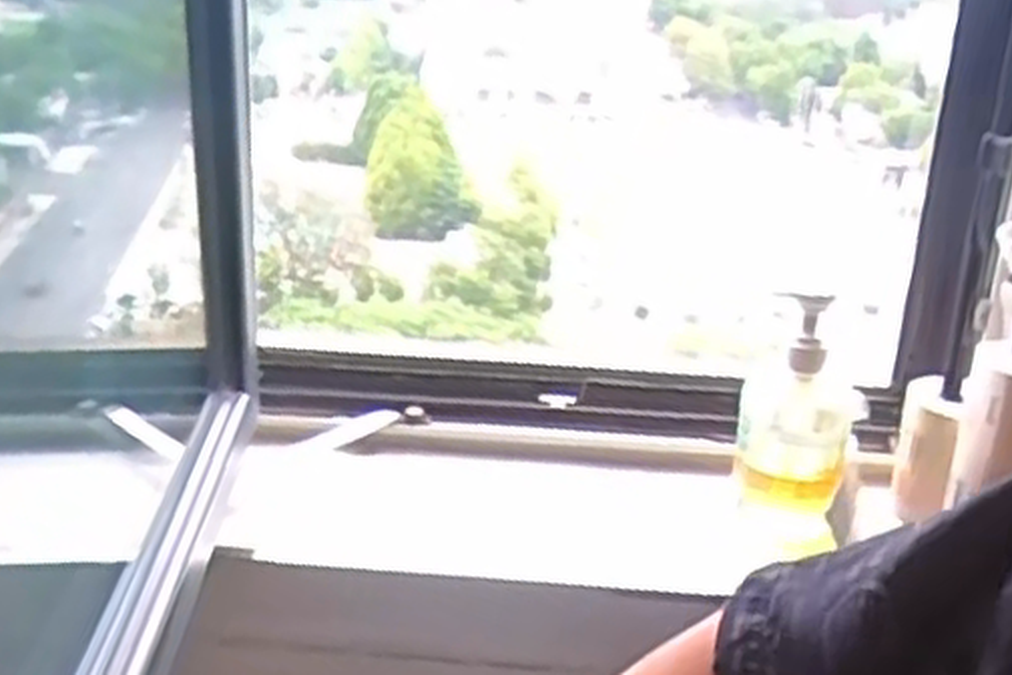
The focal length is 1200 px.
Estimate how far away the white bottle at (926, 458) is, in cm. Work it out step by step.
Edges: (938, 375), (910, 523)
True size ~ 10.7 cm
Size in pixels = sqrt((938 - 910)**2 + (523 - 375)**2) = 151 px
Depth = focal length * true size / size in pixels = 1200 * 10.7 / 151 = 85.0 cm
